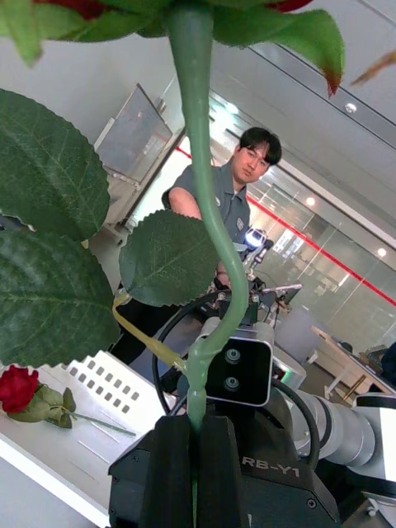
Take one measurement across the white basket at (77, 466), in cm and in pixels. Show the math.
Actual size ≈ 28.6 cm
Edges: (42, 485), (127, 367)
Size in pixels = √((127 - 42)² + (485 - 367)²) = 145 px
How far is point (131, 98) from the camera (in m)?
3.510
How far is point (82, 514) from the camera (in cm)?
50.3
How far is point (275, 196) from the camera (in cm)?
529.3
